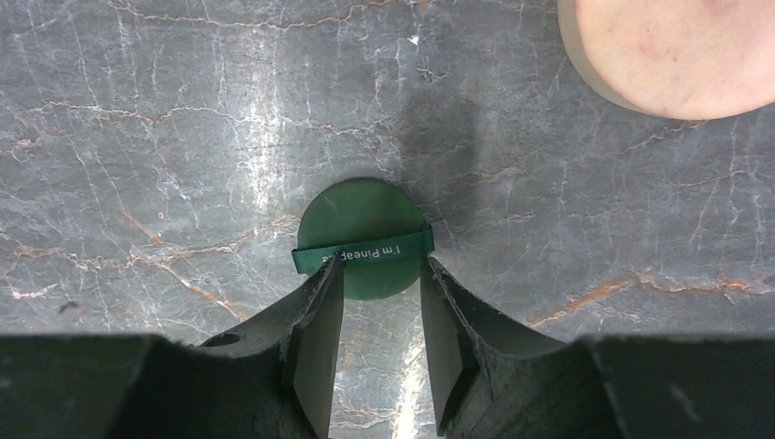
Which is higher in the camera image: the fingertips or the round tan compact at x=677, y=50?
the round tan compact at x=677, y=50
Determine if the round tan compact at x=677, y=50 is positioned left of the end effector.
no
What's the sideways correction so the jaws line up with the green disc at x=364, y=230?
left: 0.006 m
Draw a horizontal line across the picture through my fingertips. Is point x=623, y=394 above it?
no
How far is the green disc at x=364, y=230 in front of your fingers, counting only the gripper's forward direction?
0.010 m
